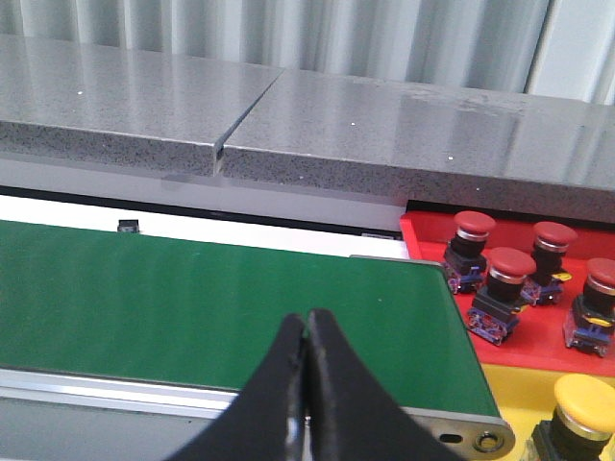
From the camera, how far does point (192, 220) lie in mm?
561

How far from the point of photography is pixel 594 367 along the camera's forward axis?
386mm

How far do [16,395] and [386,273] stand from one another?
247mm

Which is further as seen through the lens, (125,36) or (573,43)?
(125,36)

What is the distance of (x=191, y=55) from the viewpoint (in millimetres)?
1110

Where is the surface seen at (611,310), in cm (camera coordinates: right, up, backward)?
(24.8, -7.4, -38.5)

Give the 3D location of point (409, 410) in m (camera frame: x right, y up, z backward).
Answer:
(0.054, -0.098, -0.245)

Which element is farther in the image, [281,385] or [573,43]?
[573,43]

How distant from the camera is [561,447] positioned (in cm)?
26.5

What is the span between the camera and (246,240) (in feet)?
1.732

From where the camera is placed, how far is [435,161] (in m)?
0.538

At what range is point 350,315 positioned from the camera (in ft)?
1.023

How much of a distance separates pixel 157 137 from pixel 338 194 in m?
0.212

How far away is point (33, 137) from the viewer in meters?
0.536

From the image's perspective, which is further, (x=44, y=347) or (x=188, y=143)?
(x=188, y=143)

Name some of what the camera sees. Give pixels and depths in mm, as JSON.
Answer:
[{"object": "red tray", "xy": [548, 341], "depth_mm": 411}, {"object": "yellow tray", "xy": [514, 399], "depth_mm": 340}]

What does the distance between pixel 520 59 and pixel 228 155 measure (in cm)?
80.2

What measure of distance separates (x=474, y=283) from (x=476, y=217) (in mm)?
66
